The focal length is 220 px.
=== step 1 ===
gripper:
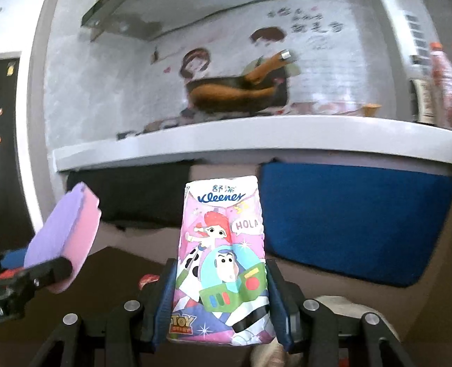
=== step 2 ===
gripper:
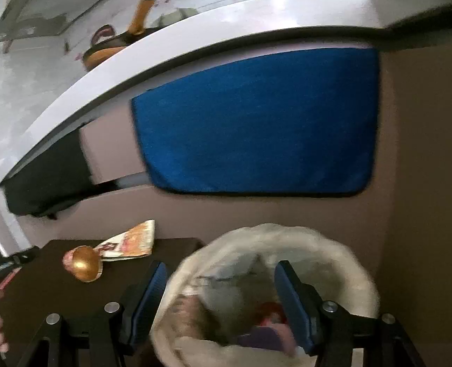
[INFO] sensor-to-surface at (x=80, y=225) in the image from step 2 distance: 491 millimetres.
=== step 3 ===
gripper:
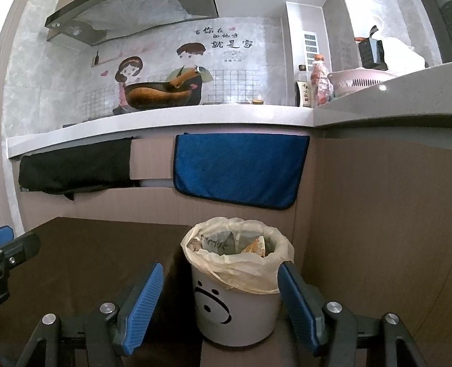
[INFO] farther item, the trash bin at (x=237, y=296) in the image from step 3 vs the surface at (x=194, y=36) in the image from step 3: The surface at (x=194, y=36) in the image from step 3.
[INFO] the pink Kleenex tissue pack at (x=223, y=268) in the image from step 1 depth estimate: 100 millimetres.
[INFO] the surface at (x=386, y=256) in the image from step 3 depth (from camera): 240 millimetres.
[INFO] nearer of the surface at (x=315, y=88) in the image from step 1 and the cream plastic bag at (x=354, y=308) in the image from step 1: The cream plastic bag at (x=354, y=308) in the image from step 1.
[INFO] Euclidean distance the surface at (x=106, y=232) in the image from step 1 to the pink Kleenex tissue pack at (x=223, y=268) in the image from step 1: 742 millimetres.
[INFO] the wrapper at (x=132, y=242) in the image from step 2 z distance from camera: 391 millimetres.
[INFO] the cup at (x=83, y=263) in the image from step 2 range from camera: 318 millimetres.
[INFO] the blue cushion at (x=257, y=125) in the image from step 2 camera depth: 288 millimetres.
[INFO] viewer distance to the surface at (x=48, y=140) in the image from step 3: 626 millimetres.
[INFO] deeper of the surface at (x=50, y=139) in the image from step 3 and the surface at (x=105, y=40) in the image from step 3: The surface at (x=105, y=40) in the image from step 3.
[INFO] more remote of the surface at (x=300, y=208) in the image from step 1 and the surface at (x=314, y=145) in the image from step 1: The surface at (x=300, y=208) in the image from step 1.
